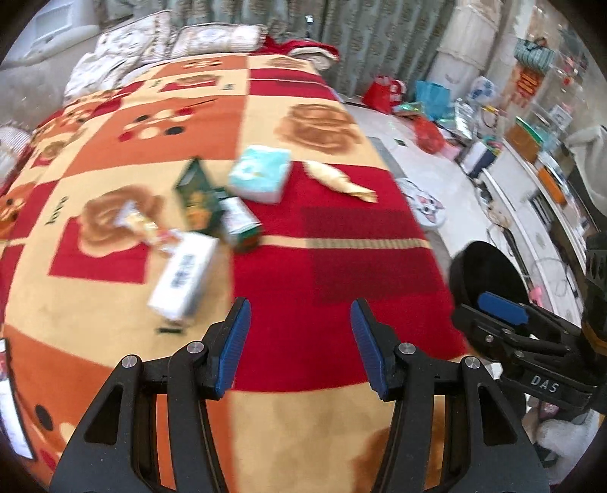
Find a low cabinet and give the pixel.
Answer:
(531, 197)

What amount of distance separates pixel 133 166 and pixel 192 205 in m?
0.157

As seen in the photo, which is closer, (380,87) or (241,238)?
(241,238)

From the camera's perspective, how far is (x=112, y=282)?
0.553 feet

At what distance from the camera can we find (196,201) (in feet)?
0.681

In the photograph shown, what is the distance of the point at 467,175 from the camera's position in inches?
56.97

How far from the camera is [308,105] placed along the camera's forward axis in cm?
42.0

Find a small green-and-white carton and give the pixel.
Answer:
[241, 220]

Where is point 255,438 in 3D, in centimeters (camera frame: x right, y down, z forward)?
(-3.2, 13.6, 12.4)

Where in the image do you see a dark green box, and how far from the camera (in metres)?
(197, 197), 0.208 metres

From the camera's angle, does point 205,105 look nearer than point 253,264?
No

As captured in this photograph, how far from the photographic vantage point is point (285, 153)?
264 millimetres

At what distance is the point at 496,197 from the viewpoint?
3.937 feet

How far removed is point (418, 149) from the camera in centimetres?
147.4

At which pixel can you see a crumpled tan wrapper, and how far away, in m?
(340,180), 0.268 m

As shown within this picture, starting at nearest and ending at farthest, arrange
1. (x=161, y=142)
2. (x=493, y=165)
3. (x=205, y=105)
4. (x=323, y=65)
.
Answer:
1. (x=161, y=142)
2. (x=205, y=105)
3. (x=323, y=65)
4. (x=493, y=165)

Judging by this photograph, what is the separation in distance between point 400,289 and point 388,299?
19 millimetres

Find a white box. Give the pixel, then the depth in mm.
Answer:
(184, 275), 158 mm

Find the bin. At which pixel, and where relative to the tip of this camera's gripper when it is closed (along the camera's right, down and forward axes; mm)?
[489, 273], offset (353, 13, 198)

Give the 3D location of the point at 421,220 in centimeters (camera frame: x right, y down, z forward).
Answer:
(44.1, -10.1, 76.9)

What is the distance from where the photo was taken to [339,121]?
15.48 inches

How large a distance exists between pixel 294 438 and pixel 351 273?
0.155 m

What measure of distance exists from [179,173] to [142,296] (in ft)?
0.531
